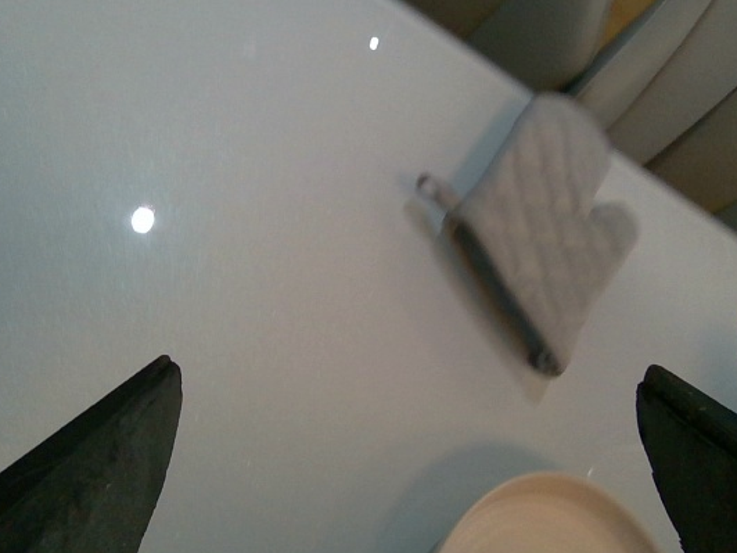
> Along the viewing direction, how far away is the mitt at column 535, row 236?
It's roughly 16.8 inches from the lens.
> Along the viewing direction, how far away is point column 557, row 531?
It's roughly 14.1 inches from the lens.
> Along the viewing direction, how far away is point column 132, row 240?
It's roughly 12.5 inches from the lens.
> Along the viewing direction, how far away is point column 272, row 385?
It's roughly 12.6 inches from the lens.
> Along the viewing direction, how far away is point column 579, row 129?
It's roughly 20.3 inches from the lens.
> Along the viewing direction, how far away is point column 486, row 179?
It's roughly 16.7 inches from the lens.
